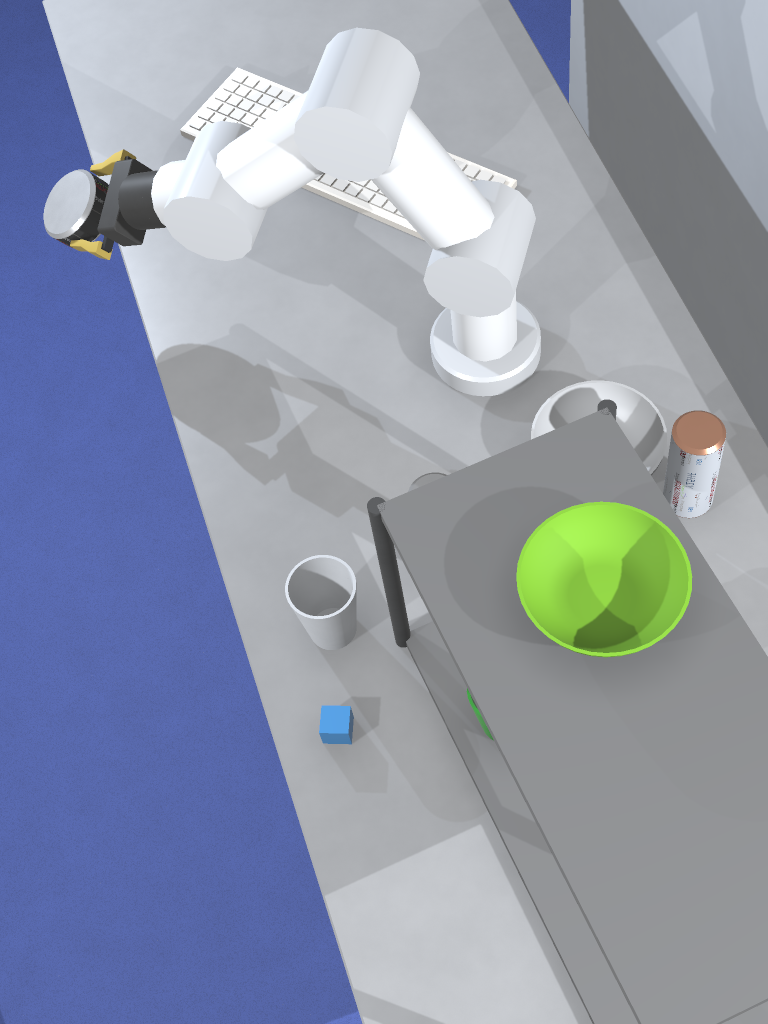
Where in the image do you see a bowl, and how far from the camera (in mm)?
[604, 579], 1165 mm

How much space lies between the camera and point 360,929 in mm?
1322

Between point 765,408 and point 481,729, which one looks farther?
point 765,408

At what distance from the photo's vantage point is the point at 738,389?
2202 mm

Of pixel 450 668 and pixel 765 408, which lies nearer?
pixel 450 668

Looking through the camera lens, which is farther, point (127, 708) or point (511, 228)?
point (127, 708)

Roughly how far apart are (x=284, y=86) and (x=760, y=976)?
1.310 metres

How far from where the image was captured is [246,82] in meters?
1.878

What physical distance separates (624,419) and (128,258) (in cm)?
65.7

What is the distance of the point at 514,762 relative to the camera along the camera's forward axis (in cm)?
109.8

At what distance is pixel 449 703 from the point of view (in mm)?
1411

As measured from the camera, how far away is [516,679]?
1.133m

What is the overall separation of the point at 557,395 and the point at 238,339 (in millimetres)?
397

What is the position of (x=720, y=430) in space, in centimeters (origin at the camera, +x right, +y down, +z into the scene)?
(33.4, -8.1, 140.0)

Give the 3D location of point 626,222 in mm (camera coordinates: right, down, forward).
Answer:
(295, -352, 1717)

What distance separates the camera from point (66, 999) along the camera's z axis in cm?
213.4

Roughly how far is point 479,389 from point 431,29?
0.613m

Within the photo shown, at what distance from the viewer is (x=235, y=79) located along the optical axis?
74.13 inches

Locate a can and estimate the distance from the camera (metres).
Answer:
[75,207], 1.586 metres
